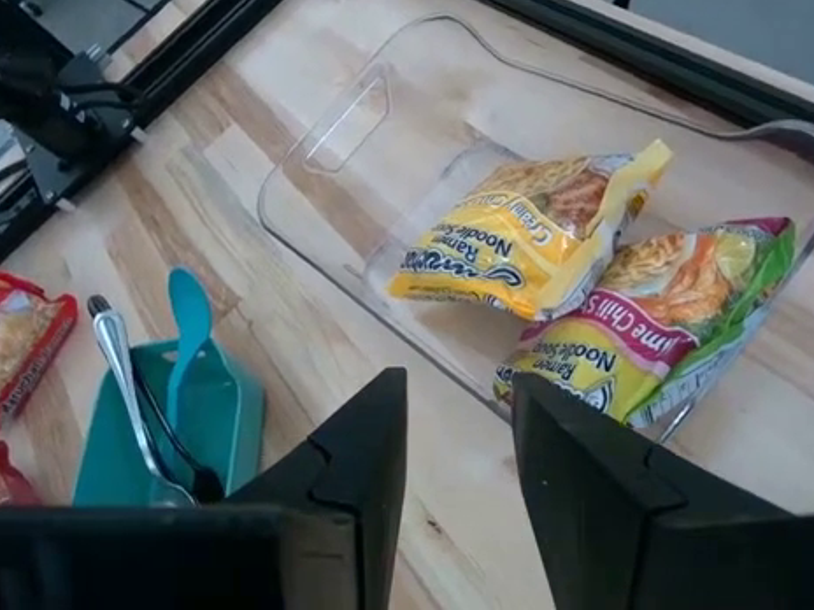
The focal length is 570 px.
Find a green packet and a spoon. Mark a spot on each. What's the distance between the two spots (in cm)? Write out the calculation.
Green packet: pixel (695, 374), depth ~ 20.9 cm
Spoon: pixel (188, 297), depth ~ 35.4 cm
Difference across the image ~ 24.5 cm
Depth difference = 35.4 - 20.9 = 14.5 cm
Distance = sqrt(difference across the image**2 + depth difference**2) = sqrt(24.5**2 + 14.5**2) = 28.5 cm
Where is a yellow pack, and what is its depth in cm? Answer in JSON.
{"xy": [511, 256], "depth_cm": 28.1}
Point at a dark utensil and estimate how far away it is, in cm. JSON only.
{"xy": [207, 486], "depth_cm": 36.8}
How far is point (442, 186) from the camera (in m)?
0.42
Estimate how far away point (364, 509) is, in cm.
6.1
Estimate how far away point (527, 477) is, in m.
0.09
